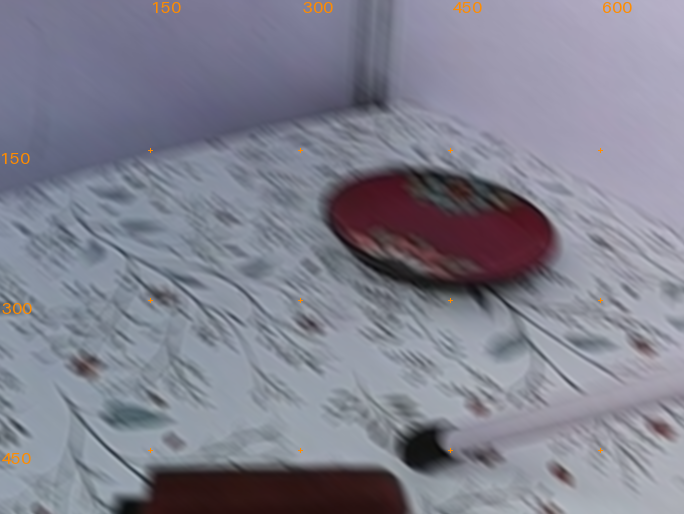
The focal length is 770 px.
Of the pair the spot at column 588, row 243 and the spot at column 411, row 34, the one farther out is the spot at column 411, row 34.
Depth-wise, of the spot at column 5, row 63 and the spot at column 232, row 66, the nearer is the spot at column 5, row 63.
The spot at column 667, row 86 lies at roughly 56.0 cm from the camera.
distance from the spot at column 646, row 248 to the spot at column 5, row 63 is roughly 52.2 cm
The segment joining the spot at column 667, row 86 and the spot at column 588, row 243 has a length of 14.6 cm.
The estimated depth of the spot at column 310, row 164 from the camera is 62.5 cm.
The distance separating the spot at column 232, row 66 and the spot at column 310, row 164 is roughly 15.8 cm.
